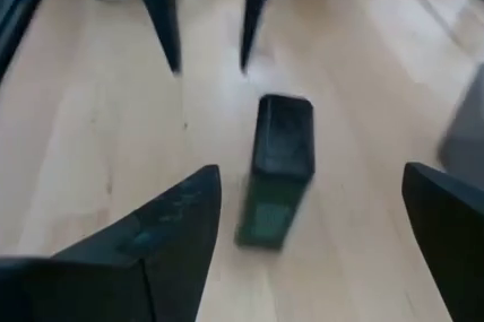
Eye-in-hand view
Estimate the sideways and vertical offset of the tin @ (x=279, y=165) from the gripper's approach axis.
0.8 cm to the left / 2.2 cm down
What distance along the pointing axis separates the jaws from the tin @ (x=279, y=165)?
approximately 5.7 cm
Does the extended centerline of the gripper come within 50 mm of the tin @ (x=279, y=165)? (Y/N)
Y
